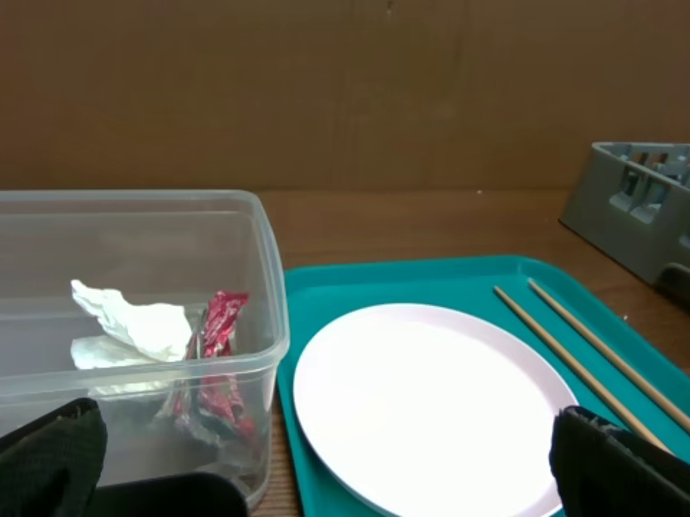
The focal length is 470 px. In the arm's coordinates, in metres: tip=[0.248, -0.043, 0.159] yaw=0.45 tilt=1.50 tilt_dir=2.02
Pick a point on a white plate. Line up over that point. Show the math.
White plate: at (430, 397)
Where the gripper would land: below the image
Error right in the image: about 0.084 m
Error up in the image: about 0.162 m
Image right, in the arm's axes = (cos(yaw), sin(yaw)) = (cos(0.45), sin(0.45)) = (0.900, 0.435)
Image up, in the arm's axes = (-sin(yaw), cos(yaw)) = (-0.435, 0.900)
Move = error right * image right + error up * image up = 0.084 * (0.900, 0.435) + 0.162 * (-0.435, 0.900) = (0.005, 0.182) m
New position = tip + move = (0.248, -0.043) + (0.005, 0.182) = (0.253, 0.139) m
Distance to move = sqrt(0.005^2 + 0.182^2) = 0.182 m
Lined up before moving (within 0.02 m)? 0.182 >= 0.02, so no
